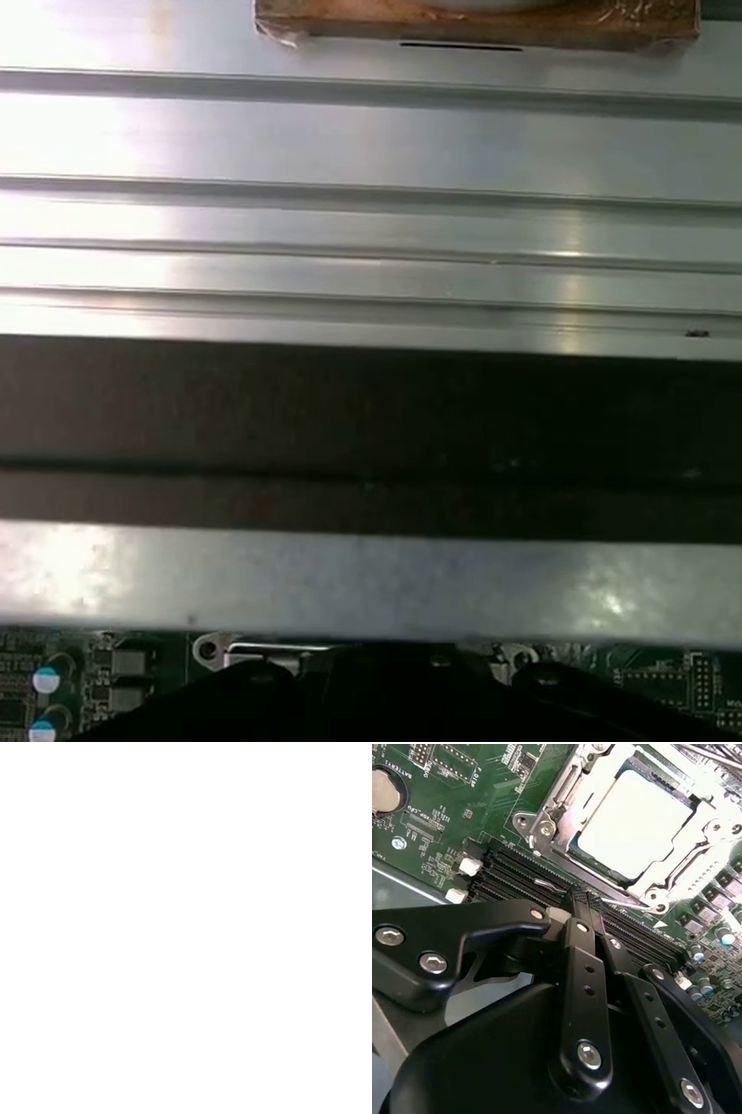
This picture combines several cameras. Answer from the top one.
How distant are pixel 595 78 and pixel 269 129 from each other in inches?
4.77

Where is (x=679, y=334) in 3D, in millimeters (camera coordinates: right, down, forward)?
(113, -13, 227)

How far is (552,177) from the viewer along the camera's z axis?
0.738ft

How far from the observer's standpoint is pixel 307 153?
0.222m

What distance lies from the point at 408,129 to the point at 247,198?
2.50 inches

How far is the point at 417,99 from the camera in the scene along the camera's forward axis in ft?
0.735

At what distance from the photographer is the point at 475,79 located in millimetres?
225

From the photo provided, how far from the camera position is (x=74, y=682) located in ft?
0.582

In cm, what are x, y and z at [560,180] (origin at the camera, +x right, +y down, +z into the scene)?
(6.9, -6.9, 22.5)

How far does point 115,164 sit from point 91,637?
0.160m

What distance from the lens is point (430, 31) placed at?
0.726ft

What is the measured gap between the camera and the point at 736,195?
0.747ft

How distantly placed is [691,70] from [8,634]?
30.1cm

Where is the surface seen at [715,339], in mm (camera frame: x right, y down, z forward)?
(126, -12, 227)

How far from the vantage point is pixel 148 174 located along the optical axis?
22.0 cm

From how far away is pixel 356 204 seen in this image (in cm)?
22.3

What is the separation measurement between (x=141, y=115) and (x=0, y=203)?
6.0 cm

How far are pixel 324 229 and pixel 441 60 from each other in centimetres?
7.5
